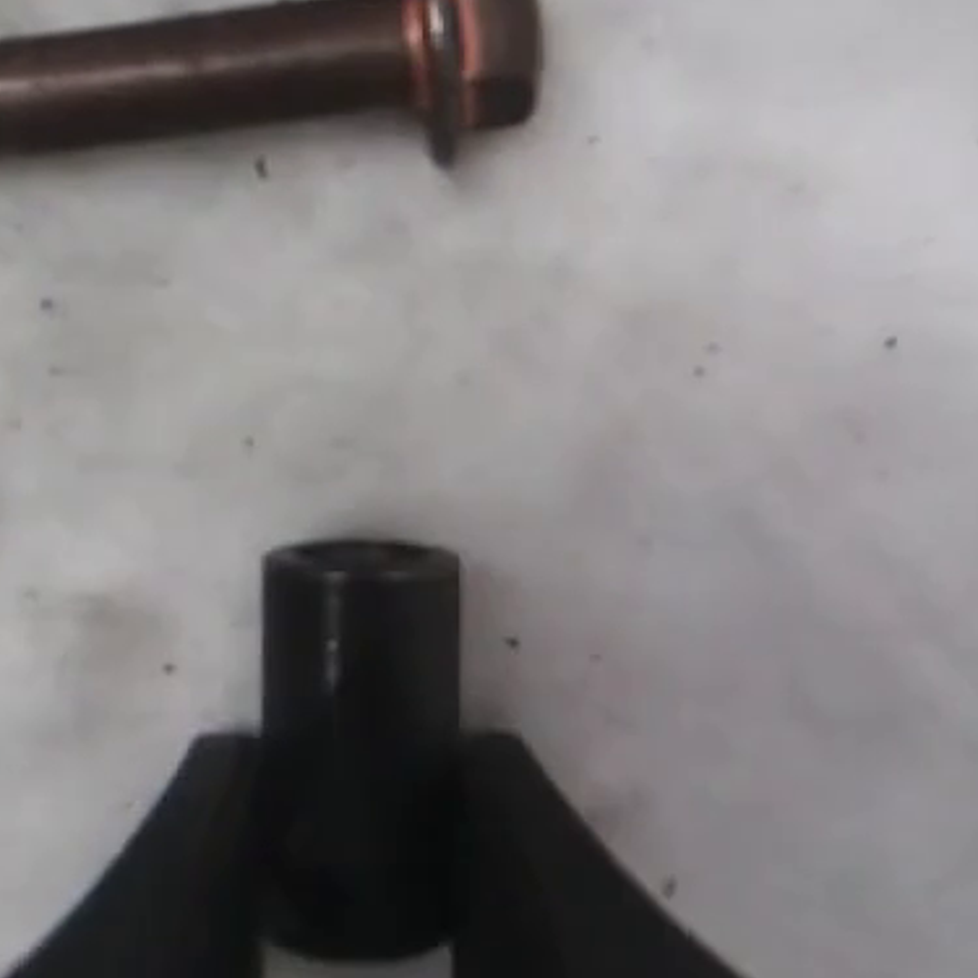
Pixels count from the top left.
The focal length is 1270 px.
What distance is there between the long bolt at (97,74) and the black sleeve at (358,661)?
5.5 cm

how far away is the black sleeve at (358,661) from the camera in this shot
10.8 cm

